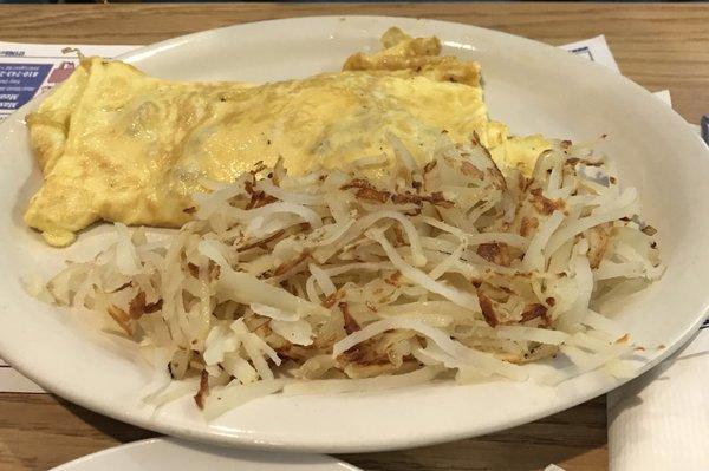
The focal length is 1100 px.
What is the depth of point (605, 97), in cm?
54.6
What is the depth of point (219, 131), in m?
0.51
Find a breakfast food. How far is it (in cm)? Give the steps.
Position in the image: (369, 247)
Edges: (33, 289), (652, 233)
Span in the image = √((652 − 33)² + (289 − 233)²) = 622 px
Physical span ≈ 24.5 cm
Distance = focal length × physical span ÷ span in the image = 1100 × 24.5 ÷ 622 = 43.3 cm
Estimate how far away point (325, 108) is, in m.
0.51
